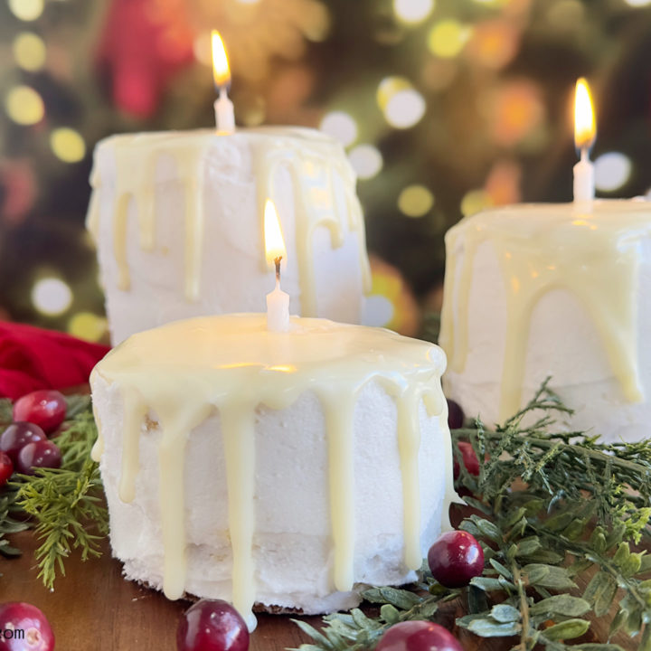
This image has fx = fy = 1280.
The distance separating the red cranberry at pixel column 456, row 559 and the white frosted cake at pixel column 272, row 458 is roughly 5 cm.
Measured from the camera, the farther of point column 334, row 373 and point column 542, row 259 is point column 542, row 259.
Comparing how far the red cranberry at pixel column 456, row 559 and point column 252, row 212 are from the camera, the nearer is the red cranberry at pixel column 456, row 559.
Depth-wise, of the white frosted cake at pixel column 272, row 458 and point column 605, row 250, the nearer is the white frosted cake at pixel column 272, row 458.
The distance from point column 605, row 250 to point column 334, row 373 is 11 cm.
From point column 252, row 212 to point column 542, row 259 it is 11 cm.
